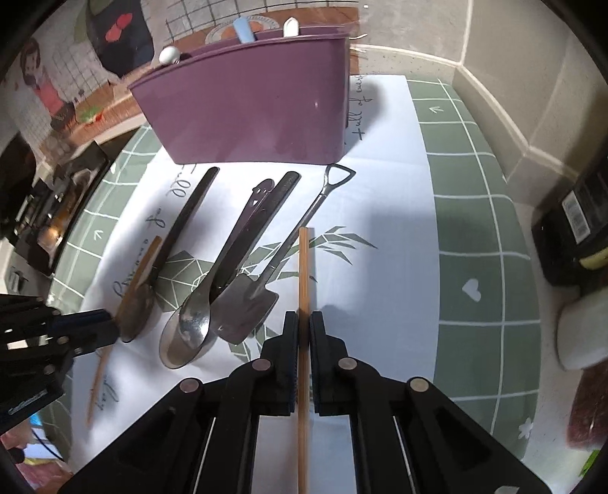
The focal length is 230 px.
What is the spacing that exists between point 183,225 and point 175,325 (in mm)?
83

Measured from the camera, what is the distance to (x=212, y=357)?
128 millimetres

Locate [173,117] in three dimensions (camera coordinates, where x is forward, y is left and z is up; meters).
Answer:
(0.152, 0.111, 0.121)

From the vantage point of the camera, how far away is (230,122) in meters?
0.155

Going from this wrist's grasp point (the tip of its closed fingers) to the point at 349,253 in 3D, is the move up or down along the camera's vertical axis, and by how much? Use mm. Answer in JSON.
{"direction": "up", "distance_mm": 40}

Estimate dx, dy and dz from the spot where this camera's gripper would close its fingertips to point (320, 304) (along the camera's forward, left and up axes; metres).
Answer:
(0.007, -0.009, 0.009)

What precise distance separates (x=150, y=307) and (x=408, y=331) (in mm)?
176

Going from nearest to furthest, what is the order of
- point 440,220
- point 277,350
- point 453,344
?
point 277,350, point 453,344, point 440,220

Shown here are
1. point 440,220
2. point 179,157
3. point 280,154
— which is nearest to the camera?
point 440,220

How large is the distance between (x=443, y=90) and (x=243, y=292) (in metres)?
0.316

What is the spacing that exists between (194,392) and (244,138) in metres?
0.178

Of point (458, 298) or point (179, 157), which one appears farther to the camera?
point (179, 157)

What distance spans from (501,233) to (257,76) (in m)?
0.198

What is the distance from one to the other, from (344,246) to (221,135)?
13.5cm

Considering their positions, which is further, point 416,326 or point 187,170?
point 187,170

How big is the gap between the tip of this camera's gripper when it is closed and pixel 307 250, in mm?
46

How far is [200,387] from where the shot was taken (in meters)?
0.064

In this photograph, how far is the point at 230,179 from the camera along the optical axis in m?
0.189

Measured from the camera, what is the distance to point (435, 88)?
0.654 ft

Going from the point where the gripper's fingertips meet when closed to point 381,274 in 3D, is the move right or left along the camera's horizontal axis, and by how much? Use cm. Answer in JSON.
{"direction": "right", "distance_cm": 4.7}

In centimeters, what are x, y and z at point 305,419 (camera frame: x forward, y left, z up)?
(10.5, -0.1, -8.8)

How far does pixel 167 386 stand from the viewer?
121 millimetres

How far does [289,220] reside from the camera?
16.4 centimetres

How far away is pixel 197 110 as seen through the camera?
5.71 inches

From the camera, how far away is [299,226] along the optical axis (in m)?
0.160

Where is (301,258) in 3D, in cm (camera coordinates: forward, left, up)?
(14.6, 0.1, 0.0)

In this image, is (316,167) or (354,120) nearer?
(316,167)
